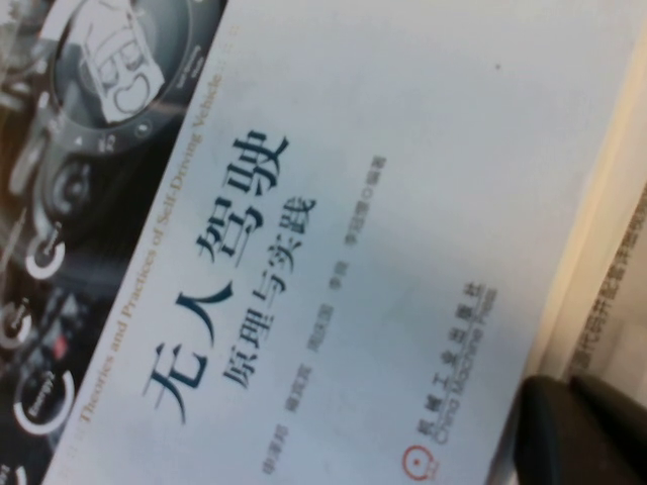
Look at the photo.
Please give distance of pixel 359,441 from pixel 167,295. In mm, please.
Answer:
61 mm.
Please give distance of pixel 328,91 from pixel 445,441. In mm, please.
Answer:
80 mm.
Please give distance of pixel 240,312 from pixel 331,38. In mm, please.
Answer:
67 mm.
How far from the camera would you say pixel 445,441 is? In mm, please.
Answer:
119 mm.
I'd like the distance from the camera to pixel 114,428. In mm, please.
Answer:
155 mm.
